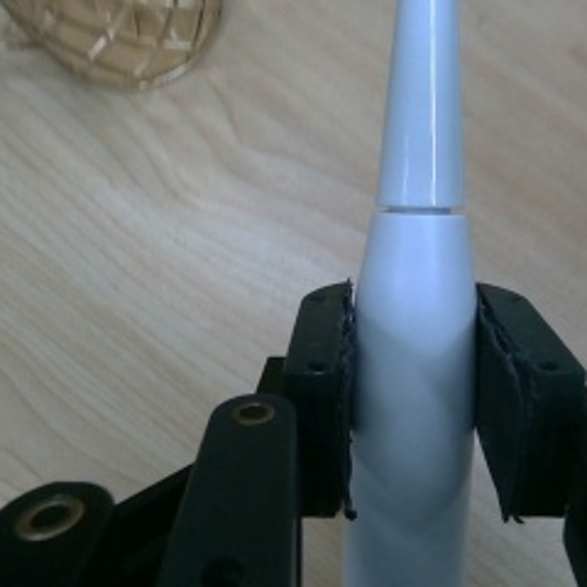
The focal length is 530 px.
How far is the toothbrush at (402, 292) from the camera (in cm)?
9.1
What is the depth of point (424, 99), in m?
0.08
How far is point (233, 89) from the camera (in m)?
0.20
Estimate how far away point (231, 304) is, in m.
0.17
